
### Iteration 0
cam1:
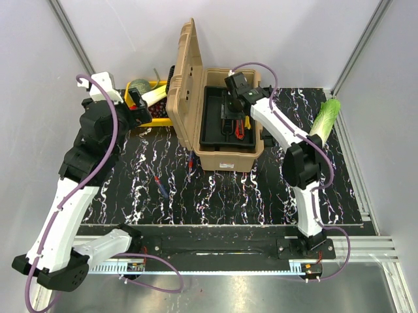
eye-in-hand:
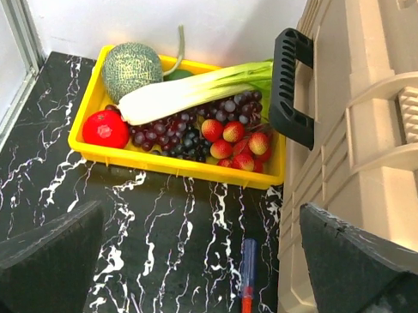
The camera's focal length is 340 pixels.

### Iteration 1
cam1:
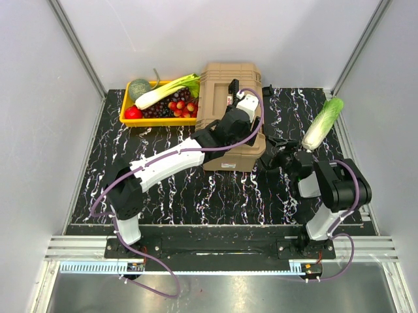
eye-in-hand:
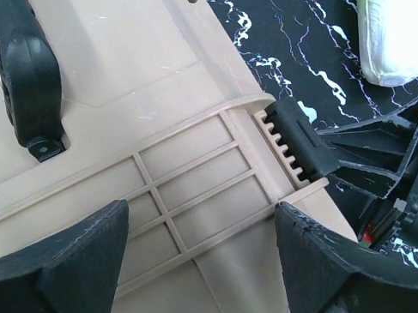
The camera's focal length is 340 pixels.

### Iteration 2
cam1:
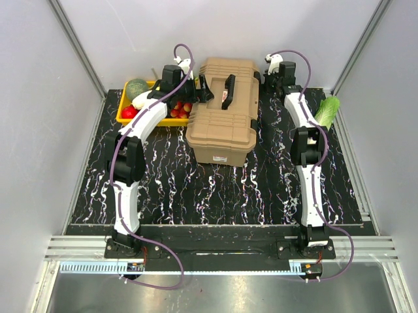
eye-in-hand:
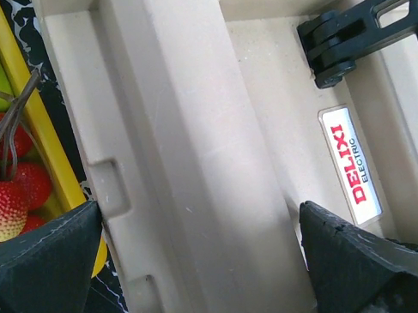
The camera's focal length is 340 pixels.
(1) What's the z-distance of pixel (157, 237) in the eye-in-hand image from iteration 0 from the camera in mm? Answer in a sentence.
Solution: Pixel (157, 237) in the eye-in-hand image from iteration 0 sits about 547 mm away.
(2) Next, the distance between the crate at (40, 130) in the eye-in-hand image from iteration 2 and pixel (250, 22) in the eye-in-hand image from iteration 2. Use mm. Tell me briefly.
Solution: Straight line: 151 mm.
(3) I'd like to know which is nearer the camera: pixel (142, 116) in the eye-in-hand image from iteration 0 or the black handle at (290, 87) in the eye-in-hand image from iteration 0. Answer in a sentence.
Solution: The black handle at (290, 87) in the eye-in-hand image from iteration 0 is in front.
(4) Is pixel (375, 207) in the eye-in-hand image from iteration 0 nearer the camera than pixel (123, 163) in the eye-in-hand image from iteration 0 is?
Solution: Yep
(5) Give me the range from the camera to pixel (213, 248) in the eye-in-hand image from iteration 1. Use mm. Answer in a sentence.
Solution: It's roughly 142 mm from the lens.
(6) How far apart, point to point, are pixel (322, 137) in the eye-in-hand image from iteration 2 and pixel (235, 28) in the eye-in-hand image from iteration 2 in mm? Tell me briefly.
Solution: Around 68 mm.
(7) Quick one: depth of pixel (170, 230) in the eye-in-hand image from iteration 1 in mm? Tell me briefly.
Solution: Approximately 143 mm.
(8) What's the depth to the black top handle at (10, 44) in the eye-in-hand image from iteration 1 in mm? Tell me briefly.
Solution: Looks like 136 mm.
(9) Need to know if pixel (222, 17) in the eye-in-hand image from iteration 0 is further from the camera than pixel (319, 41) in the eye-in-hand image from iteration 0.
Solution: Yep
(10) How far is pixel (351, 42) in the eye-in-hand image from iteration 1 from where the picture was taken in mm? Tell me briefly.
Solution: Estimated at 423 mm.
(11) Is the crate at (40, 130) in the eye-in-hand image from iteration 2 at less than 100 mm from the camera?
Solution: Nope
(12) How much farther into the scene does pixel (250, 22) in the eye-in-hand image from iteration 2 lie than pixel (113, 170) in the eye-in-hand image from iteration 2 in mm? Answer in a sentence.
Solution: Pixel (250, 22) in the eye-in-hand image from iteration 2 sits 34 mm further back.
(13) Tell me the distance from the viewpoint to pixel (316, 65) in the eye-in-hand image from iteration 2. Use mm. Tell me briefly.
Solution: 175 mm or so.
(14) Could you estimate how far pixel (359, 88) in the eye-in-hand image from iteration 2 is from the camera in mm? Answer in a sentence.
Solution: It's roughly 188 mm from the lens.
